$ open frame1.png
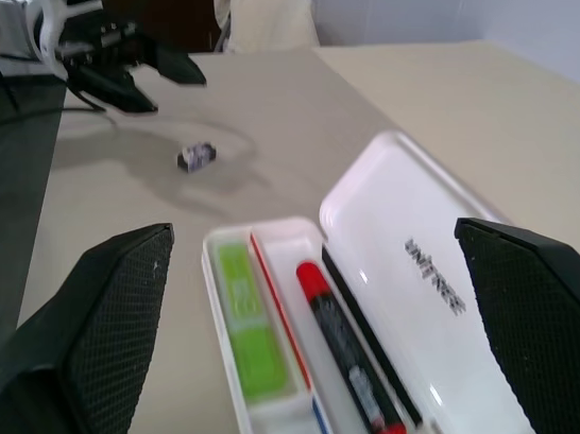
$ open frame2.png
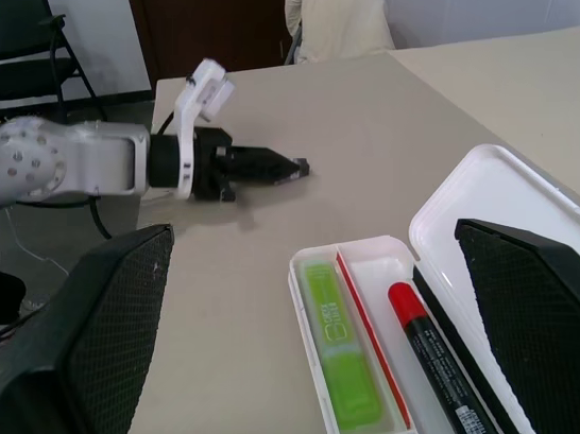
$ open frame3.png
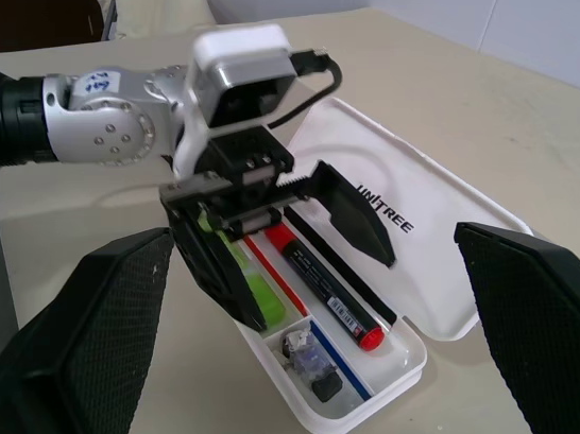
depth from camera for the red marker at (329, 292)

About 271 millimeters.

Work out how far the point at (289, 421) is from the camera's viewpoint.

About 215 millimeters.

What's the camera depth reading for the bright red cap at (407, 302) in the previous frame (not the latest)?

About 269 millimeters.

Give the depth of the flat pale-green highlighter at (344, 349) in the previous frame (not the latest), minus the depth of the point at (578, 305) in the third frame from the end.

185 millimeters.

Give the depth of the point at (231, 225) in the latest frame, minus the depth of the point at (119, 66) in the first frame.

-89 millimeters.

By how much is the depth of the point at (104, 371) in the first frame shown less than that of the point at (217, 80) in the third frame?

112 millimeters.

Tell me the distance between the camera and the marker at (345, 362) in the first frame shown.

About 242 millimeters.

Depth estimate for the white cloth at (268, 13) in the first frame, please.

About 1116 millimeters.

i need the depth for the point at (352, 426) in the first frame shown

About 221 millimeters.

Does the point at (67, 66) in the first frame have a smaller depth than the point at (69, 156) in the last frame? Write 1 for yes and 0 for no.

0

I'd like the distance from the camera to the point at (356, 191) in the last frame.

About 237 millimeters.

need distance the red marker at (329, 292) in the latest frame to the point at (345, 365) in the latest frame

About 48 millimeters.

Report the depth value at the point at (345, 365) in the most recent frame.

About 239 millimeters.

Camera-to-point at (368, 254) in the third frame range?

About 234 millimeters.

